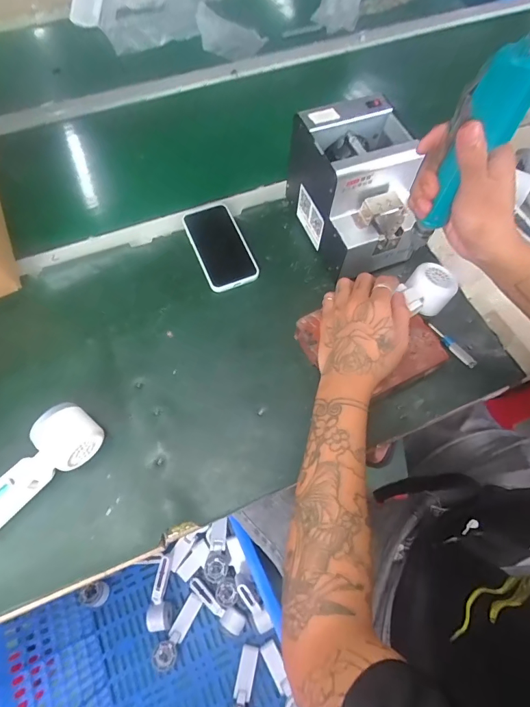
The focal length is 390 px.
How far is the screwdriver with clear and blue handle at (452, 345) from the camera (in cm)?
52.0
